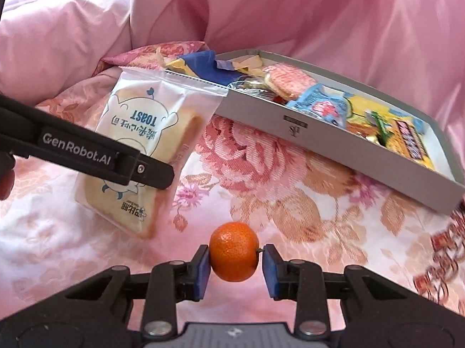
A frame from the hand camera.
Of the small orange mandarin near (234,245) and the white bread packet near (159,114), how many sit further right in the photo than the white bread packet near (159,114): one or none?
One
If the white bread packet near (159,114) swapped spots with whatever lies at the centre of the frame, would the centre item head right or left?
Left
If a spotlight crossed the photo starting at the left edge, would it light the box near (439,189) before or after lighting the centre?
After
